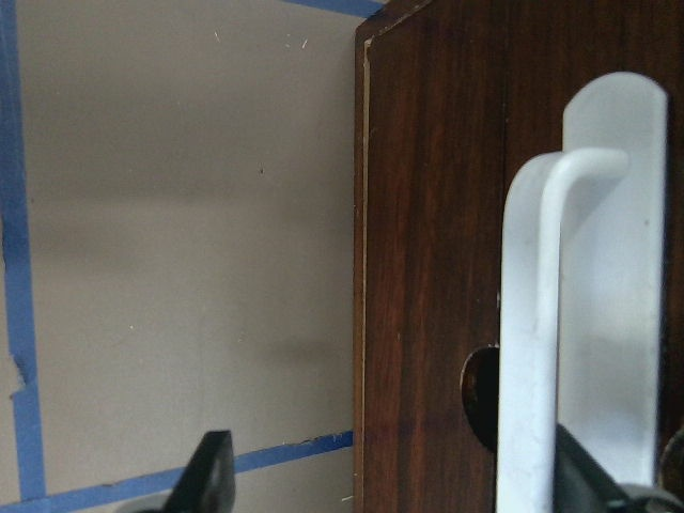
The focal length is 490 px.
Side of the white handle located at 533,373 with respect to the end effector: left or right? Right.
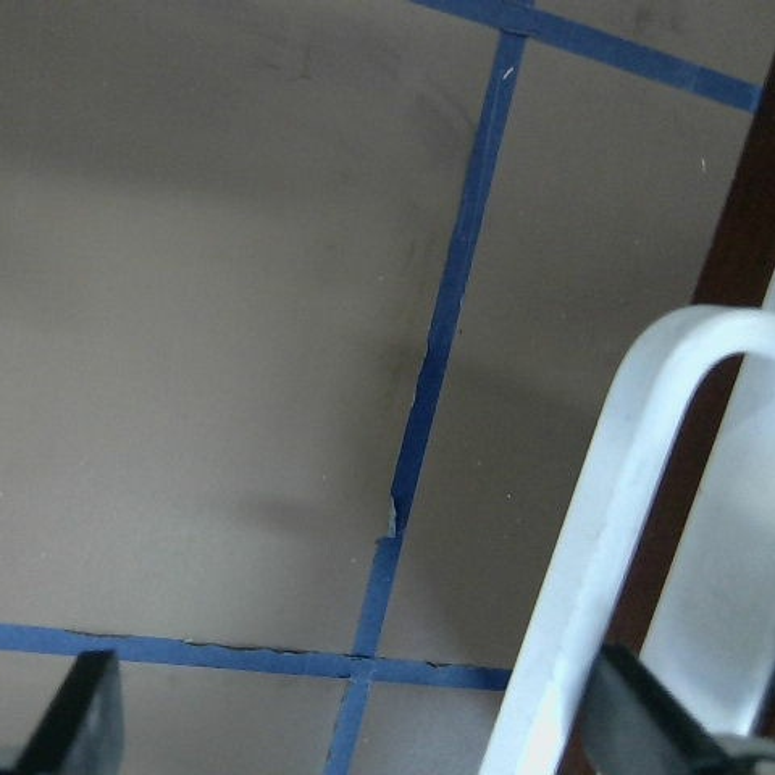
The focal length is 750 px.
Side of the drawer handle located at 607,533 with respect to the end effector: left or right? Right.
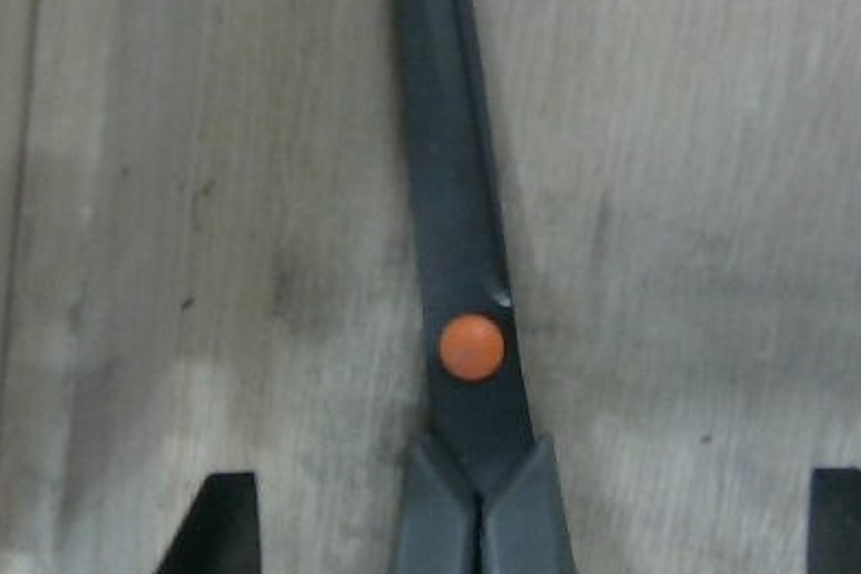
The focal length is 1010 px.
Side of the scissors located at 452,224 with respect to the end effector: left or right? Left.
